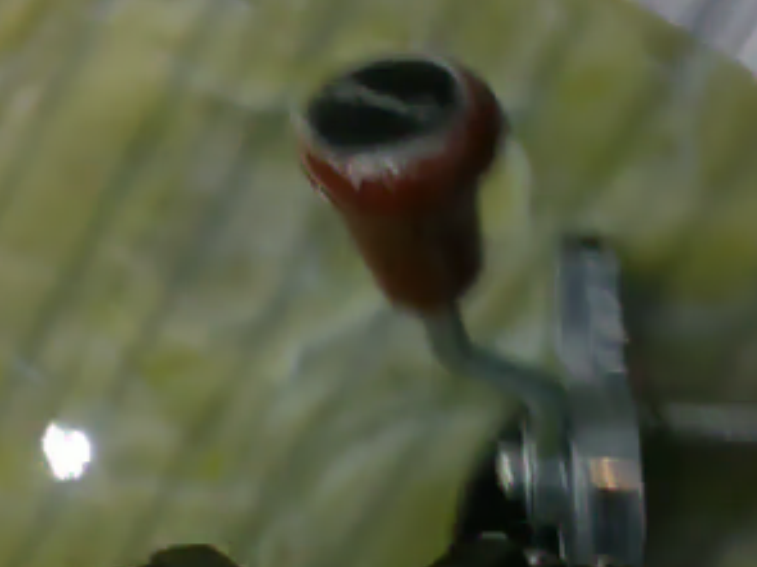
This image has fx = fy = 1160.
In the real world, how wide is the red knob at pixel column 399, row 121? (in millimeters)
39
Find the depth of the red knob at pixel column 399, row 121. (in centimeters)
24.0
